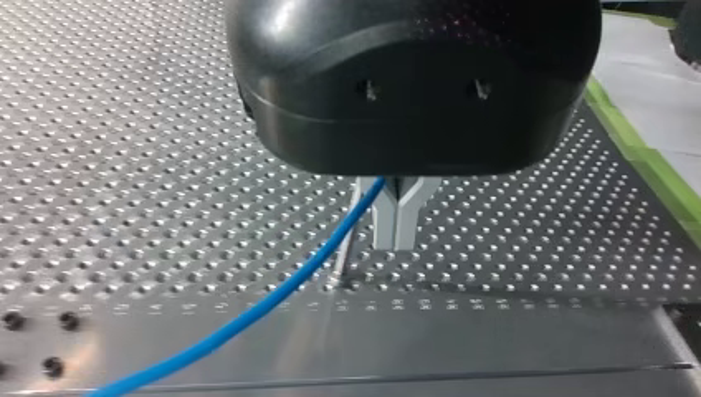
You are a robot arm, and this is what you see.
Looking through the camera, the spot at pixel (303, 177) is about 43 cm away.
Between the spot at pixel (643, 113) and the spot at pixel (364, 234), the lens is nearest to the spot at pixel (364, 234).
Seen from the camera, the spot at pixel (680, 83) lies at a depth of 74 cm.
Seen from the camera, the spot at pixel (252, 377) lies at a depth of 30 cm.
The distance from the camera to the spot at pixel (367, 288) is 36 cm.
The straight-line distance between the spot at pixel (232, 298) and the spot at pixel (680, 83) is 73 cm.
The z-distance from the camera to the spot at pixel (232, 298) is 33 cm.
